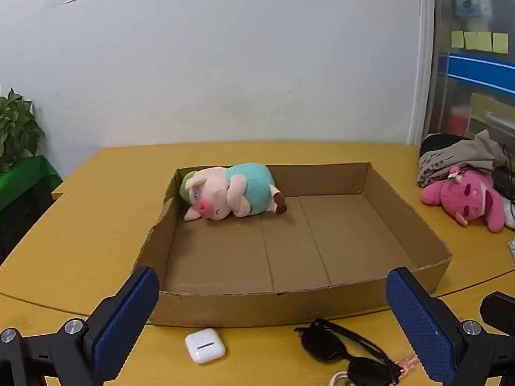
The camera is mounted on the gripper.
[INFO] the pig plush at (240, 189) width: 9.6 cm
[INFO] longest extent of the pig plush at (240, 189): 19.6 cm
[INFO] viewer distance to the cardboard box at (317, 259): 46.8 cm
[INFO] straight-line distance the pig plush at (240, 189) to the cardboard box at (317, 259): 19.6 cm
